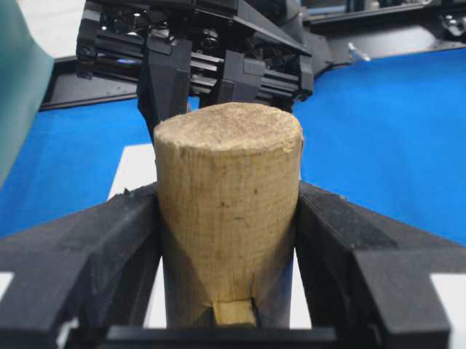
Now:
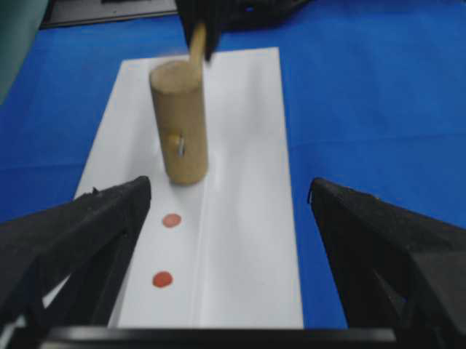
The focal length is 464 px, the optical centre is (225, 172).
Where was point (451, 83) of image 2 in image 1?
out of view
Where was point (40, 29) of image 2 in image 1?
[40, 111]
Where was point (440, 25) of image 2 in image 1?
out of view
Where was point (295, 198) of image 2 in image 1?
hidden
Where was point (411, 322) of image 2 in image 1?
on the gripper
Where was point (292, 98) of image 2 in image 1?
hidden
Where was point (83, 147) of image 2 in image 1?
hidden
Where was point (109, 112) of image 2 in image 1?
hidden
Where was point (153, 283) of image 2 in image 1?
out of view
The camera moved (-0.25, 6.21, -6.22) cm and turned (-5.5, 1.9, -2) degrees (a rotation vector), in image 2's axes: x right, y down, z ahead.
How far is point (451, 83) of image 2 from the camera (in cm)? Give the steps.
In image 1: out of view, so can't triangulate
Depth ≈ 56.2 cm
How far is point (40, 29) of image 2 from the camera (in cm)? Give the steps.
In image 1: (40, 111)
Lens distortion: small
Without the rotation = (40, 111) rotated by (5.5, -1.9, 2) degrees = (21, 57)
Parallax in y = 57 − 29 = 28 px
Pixels from centre = 57 − 172 = -115 px
Depth = (focal length × move down − pixels from centre × move ahead) ÷ parallax = (464 × 6.21 − (-115) × (-6.22)) ÷ 28 = (2881.44 − 715.3) ÷ 28 = 2166.14 ÷ 28 = 77.4 cm
